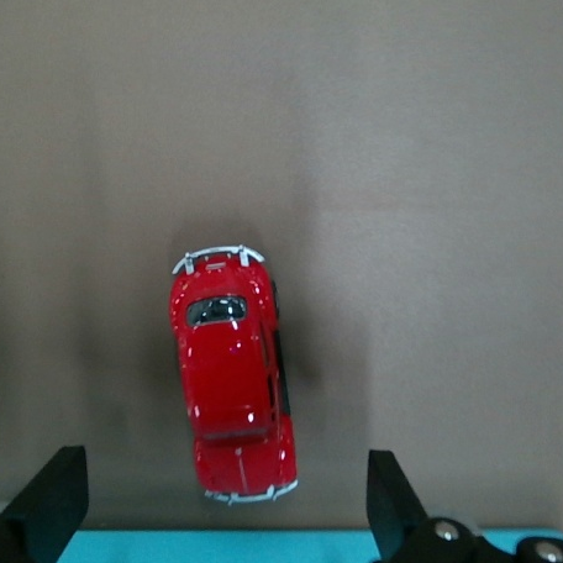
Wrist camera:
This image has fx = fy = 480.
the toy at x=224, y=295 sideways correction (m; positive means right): -0.004
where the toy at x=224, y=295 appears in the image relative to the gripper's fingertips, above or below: above
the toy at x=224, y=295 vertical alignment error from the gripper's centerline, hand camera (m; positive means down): -0.053
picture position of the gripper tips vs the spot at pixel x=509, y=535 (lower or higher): higher
